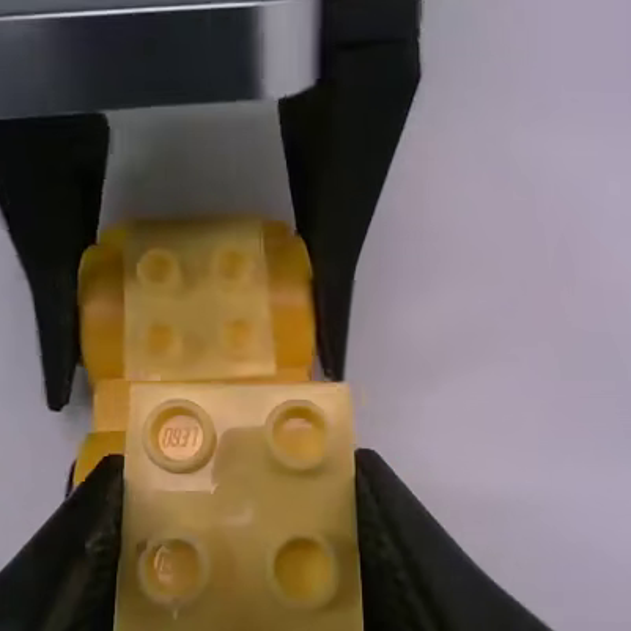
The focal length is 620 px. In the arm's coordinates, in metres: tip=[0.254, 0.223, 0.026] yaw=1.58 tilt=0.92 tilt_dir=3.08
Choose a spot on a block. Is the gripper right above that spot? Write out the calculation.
Block: at (238, 531)
Spot straight below the gripper: (242, 488)
Offset right in the image ≈ -0.001 m
Offset up in the image ≈ -0.007 m
Image right, in the arm's axes = (cos(yaw), sin(yaw)) = (cos(1.58), sin(1.58)) = (-0.009, 1.000)
Image up, in the arm's axes = (-sin(yaw), cos(yaw)) = (-1.000, -0.009)
Move = offset right × image right + offset up × image up = -0.001 × (-0.009, 1.000) + (-0.007) × (-1.000, -0.009) = (0.007, -0.001) m
Target = tip + move = (0.254, 0.223) + (0.007, -0.001) = (0.261, 0.222) m
Length of the move = √(0.007² + (-0.001)²) = 0.007 m
Lined up (within 0.02 m)? 0.007 < 0.02, so yes
